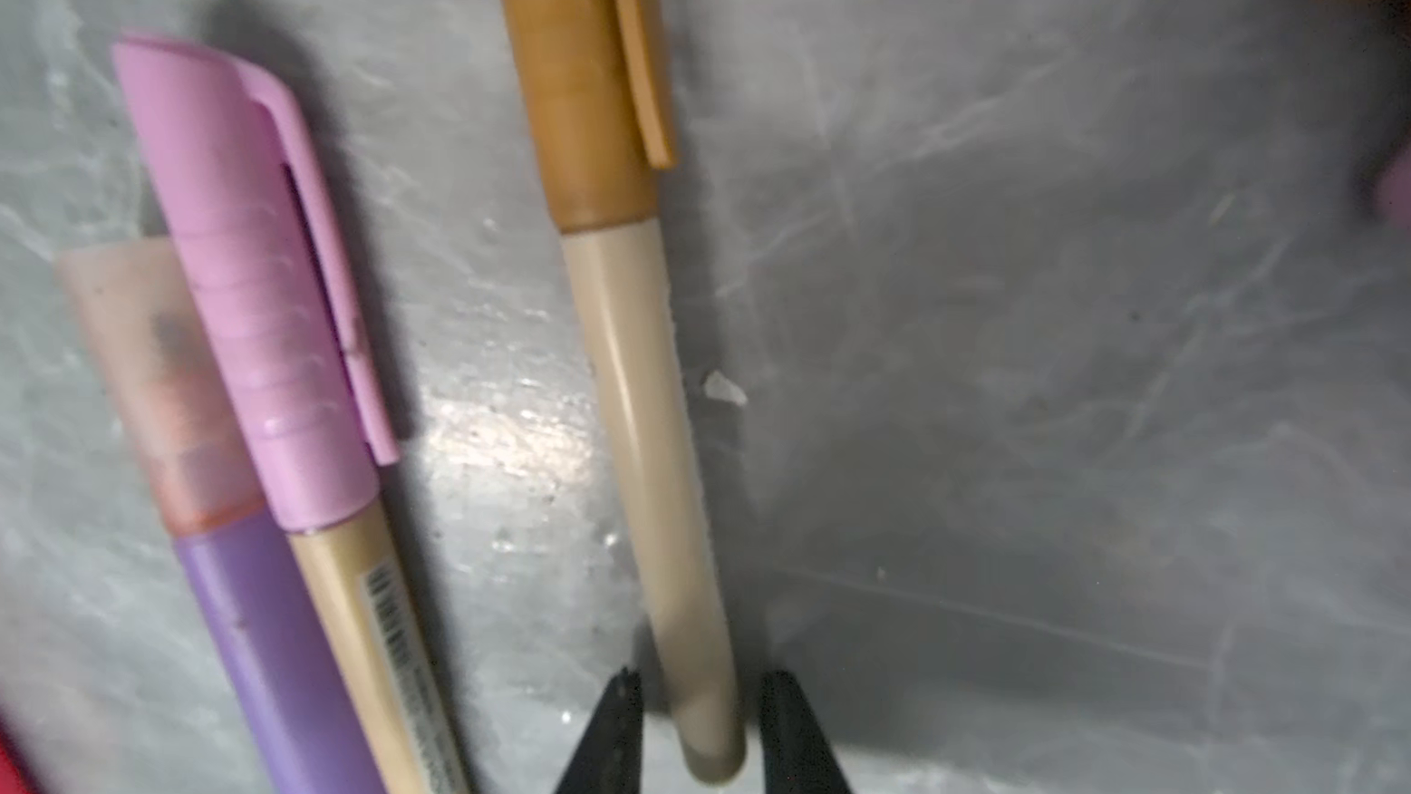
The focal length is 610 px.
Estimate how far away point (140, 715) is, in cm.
11.1
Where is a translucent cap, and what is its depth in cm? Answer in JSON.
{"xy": [122, 281], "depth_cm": 7.5}
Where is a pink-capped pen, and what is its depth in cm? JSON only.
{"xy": [218, 122], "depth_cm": 7.0}
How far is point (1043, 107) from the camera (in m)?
0.071
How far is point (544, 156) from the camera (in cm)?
6.7
